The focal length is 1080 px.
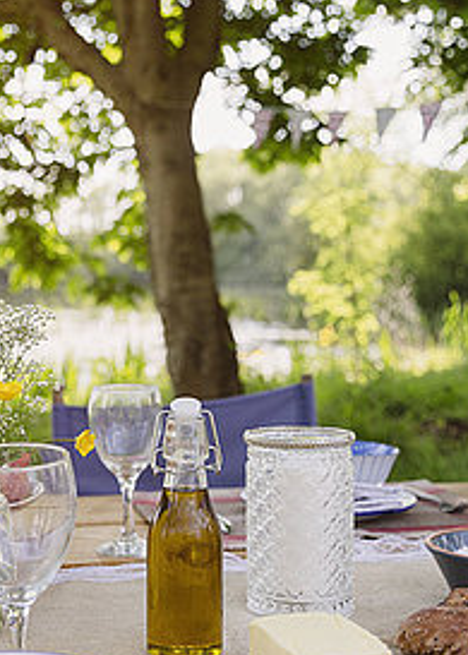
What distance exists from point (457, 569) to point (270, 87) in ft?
11.2

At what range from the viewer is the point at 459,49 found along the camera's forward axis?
13.3 feet

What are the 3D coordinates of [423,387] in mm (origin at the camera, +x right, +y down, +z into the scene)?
(922, 291, 5338)

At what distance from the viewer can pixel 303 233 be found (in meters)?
17.1

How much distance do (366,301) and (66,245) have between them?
5505 mm

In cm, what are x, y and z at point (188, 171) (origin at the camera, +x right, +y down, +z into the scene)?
(-16, -56, 384)

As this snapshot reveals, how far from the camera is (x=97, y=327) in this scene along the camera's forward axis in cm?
687

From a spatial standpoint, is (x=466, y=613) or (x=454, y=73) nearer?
(x=466, y=613)

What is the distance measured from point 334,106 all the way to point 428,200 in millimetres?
6056

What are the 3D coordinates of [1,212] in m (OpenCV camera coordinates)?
(-0.99, -0.49, 4.56)

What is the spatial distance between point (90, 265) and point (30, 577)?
152 inches

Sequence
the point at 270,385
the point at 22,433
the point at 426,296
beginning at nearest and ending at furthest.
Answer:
the point at 22,433 → the point at 270,385 → the point at 426,296

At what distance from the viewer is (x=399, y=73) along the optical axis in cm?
412

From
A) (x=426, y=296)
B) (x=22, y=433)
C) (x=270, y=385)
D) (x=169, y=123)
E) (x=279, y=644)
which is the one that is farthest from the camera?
(x=426, y=296)

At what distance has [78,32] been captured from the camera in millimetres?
4206

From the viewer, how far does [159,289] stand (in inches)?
152

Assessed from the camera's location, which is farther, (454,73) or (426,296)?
(426,296)

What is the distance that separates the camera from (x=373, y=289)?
32.6 ft

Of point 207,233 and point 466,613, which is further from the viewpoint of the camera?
point 207,233

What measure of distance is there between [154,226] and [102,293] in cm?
73

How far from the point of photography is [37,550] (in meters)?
0.80

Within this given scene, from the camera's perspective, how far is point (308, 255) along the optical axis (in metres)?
16.2

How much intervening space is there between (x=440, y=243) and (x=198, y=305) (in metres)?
5.71
